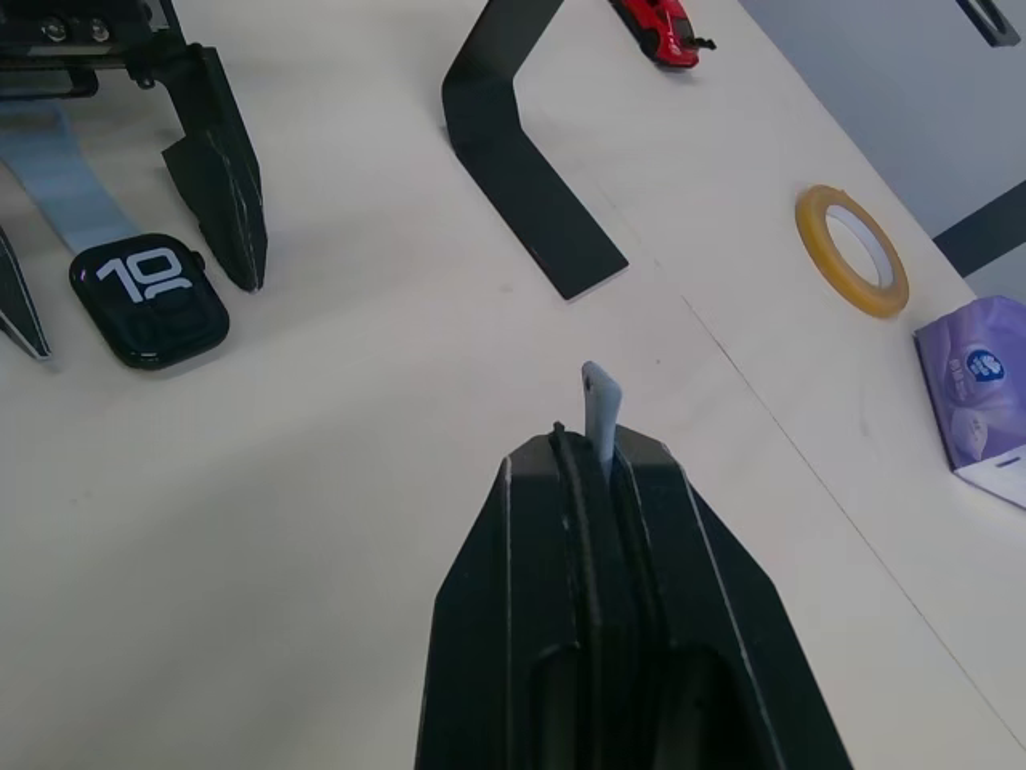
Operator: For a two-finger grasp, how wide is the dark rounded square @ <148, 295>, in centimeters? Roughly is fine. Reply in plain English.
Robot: Edge to edge, the dark rounded square @ <148, 295> spans 3 cm.
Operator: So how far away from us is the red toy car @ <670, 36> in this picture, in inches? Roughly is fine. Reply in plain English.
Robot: The red toy car @ <670, 36> is at a depth of 18 in.
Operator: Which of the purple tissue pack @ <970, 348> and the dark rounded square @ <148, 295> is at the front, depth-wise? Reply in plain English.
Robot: Of the dark rounded square @ <148, 295> and the purple tissue pack @ <970, 348>, the one nearer the lens is the dark rounded square.
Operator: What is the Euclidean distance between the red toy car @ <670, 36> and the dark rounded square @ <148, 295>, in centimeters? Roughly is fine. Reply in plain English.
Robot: A straight line from the red toy car @ <670, 36> to the dark rounded square @ <148, 295> would be 41 cm long.
